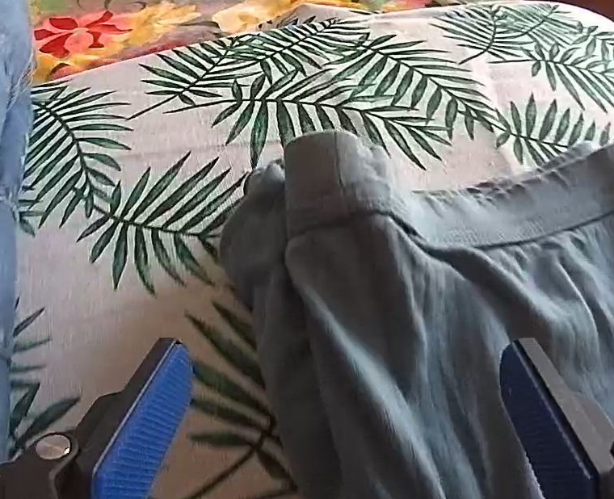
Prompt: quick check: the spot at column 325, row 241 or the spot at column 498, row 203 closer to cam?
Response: The spot at column 325, row 241.

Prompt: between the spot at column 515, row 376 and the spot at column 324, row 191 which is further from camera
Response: The spot at column 324, row 191.

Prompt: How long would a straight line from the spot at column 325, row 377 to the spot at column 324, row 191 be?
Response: Approx. 2 inches.

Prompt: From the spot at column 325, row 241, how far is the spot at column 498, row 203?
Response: Approx. 3 inches.

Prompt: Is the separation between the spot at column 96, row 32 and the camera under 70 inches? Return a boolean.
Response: True

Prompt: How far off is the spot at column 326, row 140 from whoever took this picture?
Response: Approx. 6 inches.

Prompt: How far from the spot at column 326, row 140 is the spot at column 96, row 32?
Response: Approx. 36 inches.

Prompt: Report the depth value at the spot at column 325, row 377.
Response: Approx. 5 inches.

